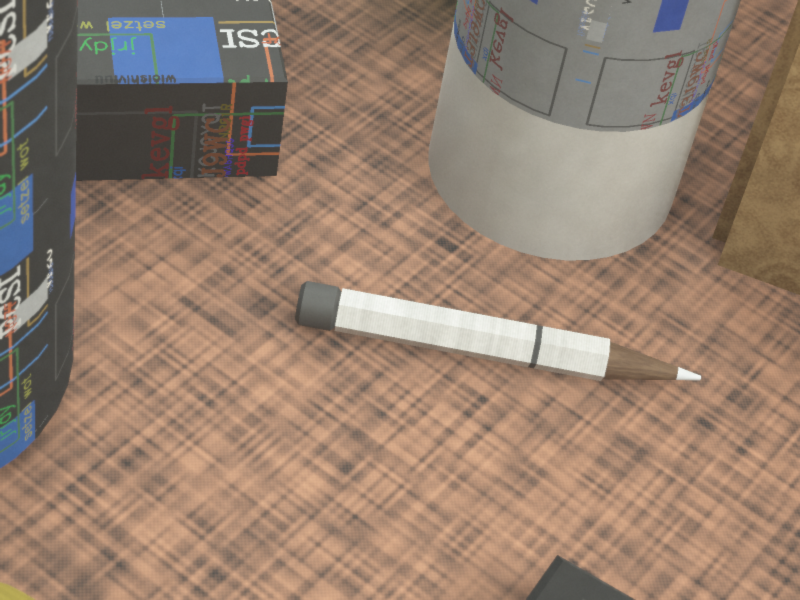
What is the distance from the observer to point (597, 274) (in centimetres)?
43.0

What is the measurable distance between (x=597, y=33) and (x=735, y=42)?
4.86 inches

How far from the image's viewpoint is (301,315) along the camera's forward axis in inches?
15.79

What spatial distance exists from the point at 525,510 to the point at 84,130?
0.425 ft

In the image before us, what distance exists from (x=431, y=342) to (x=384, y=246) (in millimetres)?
35

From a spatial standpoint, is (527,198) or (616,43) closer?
(616,43)

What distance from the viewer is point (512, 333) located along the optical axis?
402 millimetres

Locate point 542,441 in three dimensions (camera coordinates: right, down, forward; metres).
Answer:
(0.030, 0.030, 0.394)

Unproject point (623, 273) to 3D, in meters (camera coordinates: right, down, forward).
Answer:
(0.051, -0.006, 0.432)

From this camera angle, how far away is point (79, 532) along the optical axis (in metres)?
0.363

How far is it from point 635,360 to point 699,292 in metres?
0.036

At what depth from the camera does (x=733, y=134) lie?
47.1 cm

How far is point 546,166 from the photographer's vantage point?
16.22 inches

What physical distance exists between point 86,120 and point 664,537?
15.5cm

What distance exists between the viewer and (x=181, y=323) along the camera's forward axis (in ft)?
1.322

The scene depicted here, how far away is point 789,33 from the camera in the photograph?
0.399 metres

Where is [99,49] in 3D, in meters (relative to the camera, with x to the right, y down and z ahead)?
(-0.066, -0.055, 0.414)

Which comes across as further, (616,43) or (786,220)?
(786,220)

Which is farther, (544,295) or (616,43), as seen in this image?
(544,295)

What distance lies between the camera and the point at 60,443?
377 millimetres

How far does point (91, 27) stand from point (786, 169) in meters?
0.157
